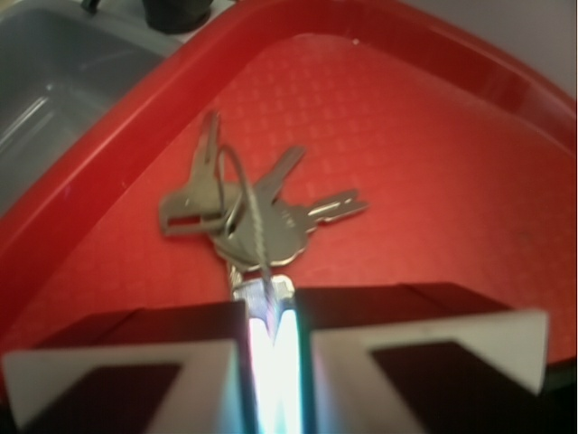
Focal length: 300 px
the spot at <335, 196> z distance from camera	10 centimetres.
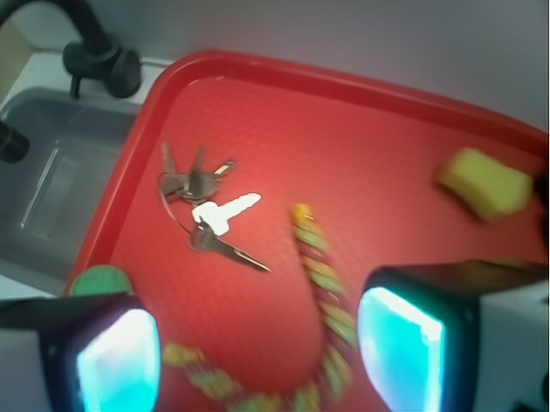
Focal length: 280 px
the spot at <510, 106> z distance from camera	22 centimetres.
